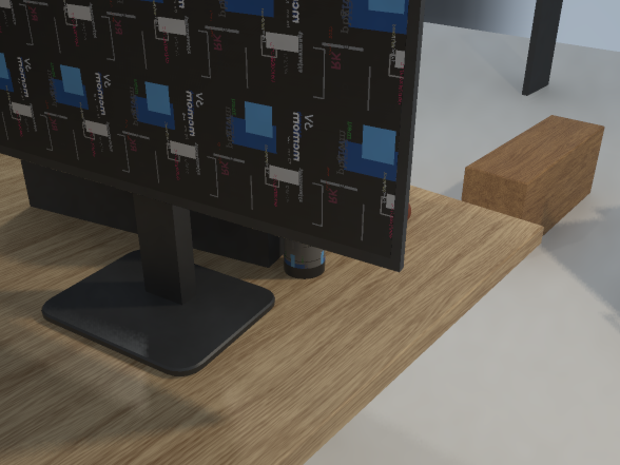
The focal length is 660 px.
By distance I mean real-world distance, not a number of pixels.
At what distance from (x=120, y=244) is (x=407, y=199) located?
0.49 meters

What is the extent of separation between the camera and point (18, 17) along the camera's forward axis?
0.68 m

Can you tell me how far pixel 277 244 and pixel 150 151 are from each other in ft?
0.79

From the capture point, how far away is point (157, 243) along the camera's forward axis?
0.72 m

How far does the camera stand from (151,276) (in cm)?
75.4

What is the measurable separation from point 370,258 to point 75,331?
34.2cm

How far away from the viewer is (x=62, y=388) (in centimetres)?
64.0

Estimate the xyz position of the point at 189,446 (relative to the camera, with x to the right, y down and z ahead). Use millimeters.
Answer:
(-103, 184, 574)

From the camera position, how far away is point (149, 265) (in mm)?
748

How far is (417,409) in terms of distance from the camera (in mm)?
1510

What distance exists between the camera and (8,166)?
112.6cm

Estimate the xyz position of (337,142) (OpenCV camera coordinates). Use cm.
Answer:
(2.3, -7.3, 53.8)

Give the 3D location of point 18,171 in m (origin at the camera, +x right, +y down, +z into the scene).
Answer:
(-0.479, -0.101, 1.106)

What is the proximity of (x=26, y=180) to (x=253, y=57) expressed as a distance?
559 mm

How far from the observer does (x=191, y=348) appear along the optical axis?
678 mm

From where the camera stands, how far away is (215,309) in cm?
73.9

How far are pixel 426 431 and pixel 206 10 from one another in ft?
3.75

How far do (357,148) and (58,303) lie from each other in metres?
0.41
